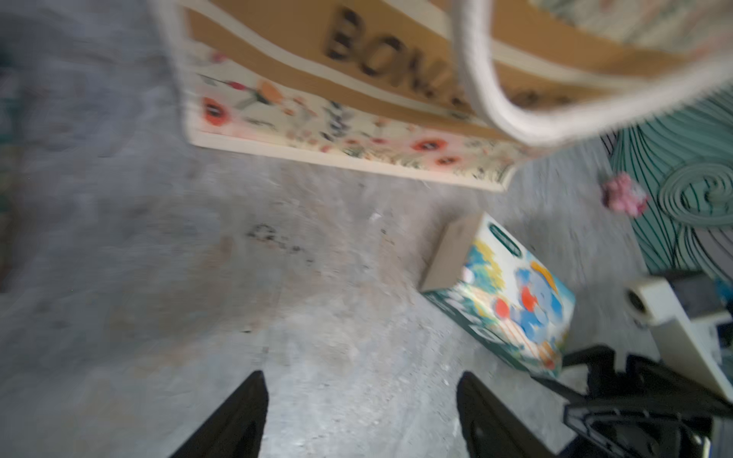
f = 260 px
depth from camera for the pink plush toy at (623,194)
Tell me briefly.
Somewhere near 43.9 cm.

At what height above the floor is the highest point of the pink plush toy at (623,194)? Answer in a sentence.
Its top is 4.1 cm up.

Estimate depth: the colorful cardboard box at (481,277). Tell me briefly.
Roughly 23.2 cm.

